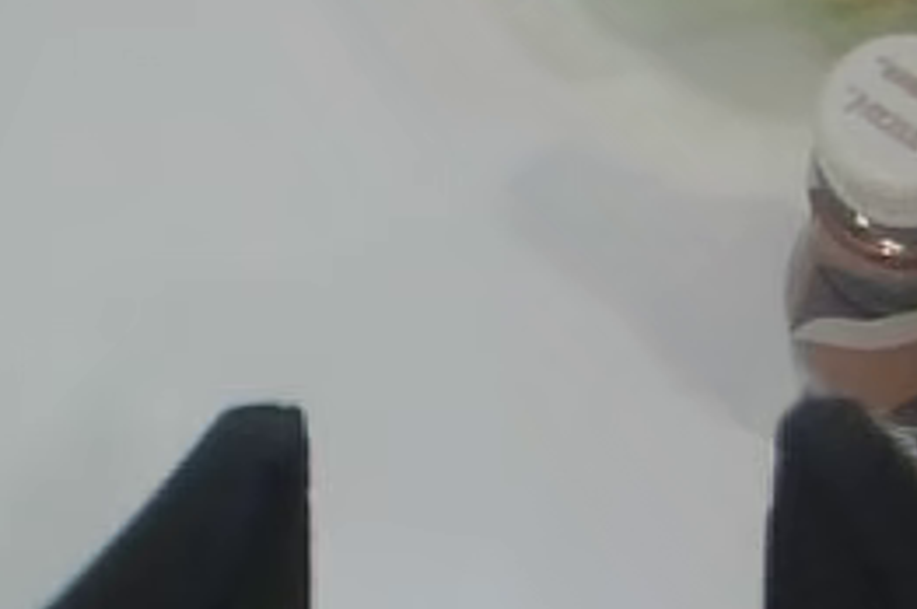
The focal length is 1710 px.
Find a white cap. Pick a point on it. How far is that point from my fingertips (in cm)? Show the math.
Where the fingertips would meet: pixel (536, 526), depth ≈ 12.0 cm
White cap: pixel (908, 138), depth ≈ 29.5 cm
Forward = object depth - fingertip depth = 29.5 - 12.0 = 17.5 cm
Right of the fingertips ≈ 6.7 cm
Down from the fingertips ≈ -2.1 cm
Distance = √(forward² + right² + down²) = √(17.5² + 6.7² + (-2.1)²) = 18.9 cm
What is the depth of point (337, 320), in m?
0.487
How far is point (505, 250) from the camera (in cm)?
48.5
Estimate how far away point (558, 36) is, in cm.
51.4
